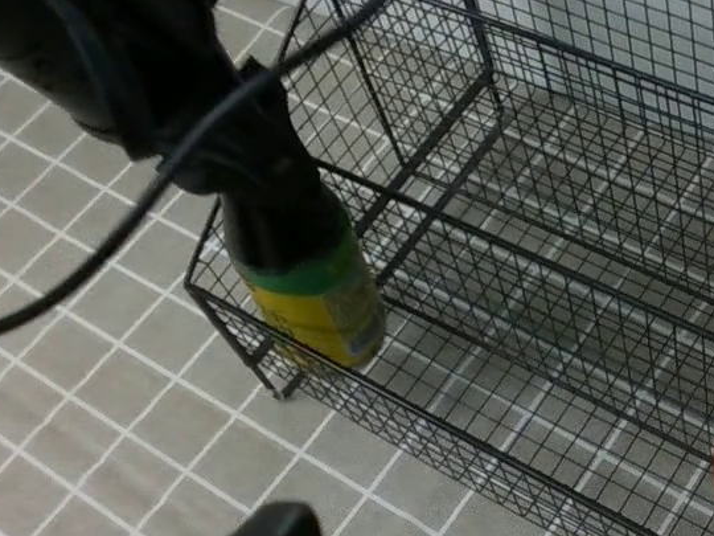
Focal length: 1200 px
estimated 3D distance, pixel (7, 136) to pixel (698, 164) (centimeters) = 48.8
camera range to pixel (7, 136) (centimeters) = 90.2
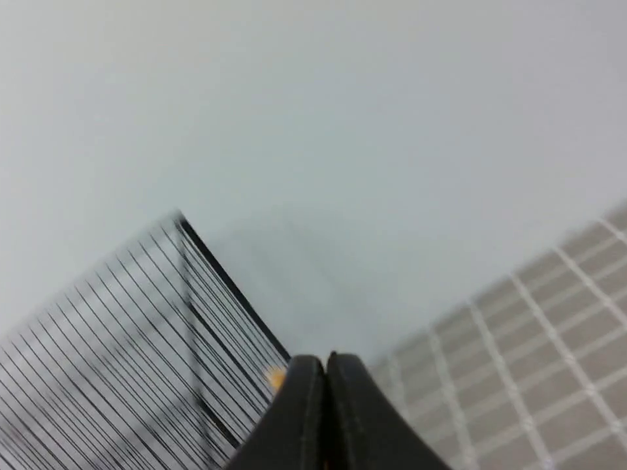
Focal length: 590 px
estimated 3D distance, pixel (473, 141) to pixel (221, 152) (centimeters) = 23.3
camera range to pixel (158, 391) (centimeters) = 63.1
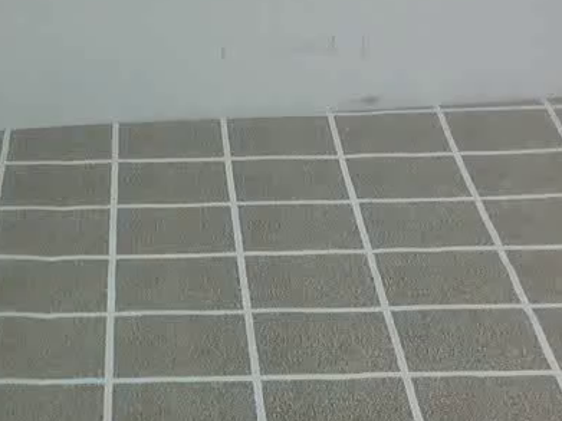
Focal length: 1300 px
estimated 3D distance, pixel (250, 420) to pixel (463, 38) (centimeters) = 25.7
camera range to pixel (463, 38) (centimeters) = 59.7
